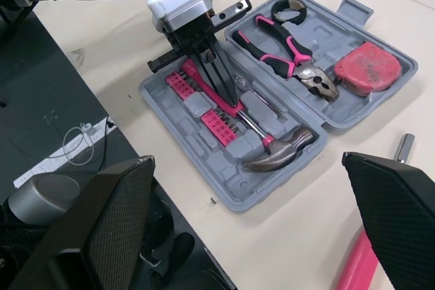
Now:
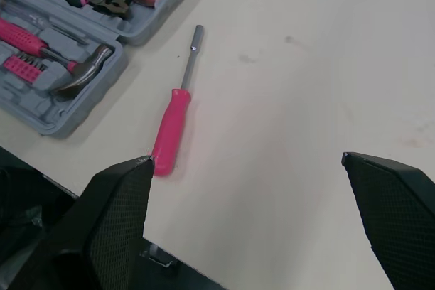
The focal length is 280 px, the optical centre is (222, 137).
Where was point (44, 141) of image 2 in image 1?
[219, 209]
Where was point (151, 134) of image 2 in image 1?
[339, 247]
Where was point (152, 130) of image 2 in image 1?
[341, 242]
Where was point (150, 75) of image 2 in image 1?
[346, 174]
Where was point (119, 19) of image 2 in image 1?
[326, 103]
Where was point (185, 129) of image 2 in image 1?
hidden
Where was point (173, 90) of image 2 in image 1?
hidden
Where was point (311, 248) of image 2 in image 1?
out of view
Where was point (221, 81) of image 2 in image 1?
hidden
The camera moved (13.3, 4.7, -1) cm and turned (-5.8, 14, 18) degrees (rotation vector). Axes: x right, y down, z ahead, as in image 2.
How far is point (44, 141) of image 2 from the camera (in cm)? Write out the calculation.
Same point in image 1: (219, 209)
Lens distortion: small
Without the rotation = (219, 209) rotated by (5.8, -14, -18) degrees = (169, 189)
Disparity in x = 169 - 44 = 125 px
Pixels from centre = 169 - 222 = -53 px
Depth = (focal length * move right - pixels from centre * move ahead) / disparity = (280 * 13.3 - (-53) * (-1)) / 125 = (3724 - 53) / 125 = 3671 / 125 = 29.4 cm
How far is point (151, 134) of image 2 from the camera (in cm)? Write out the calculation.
Same point in image 1: (339, 247)
Lens distortion: small
Without the rotation = (339, 247) rotated by (5.8, -14, -18) degrees = (284, 182)
Disparity in x = 284 - 151 = 133 px
Pixels from centre = 284 - 222 = 62 px
Depth = (focal length * move right - pixels from centre * move ahead) / disparity = (280 * 13.3 - 62 * (-1)) / 133 = (3724 - (-62)) / 133 = 3786 / 133 = 28.5 cm
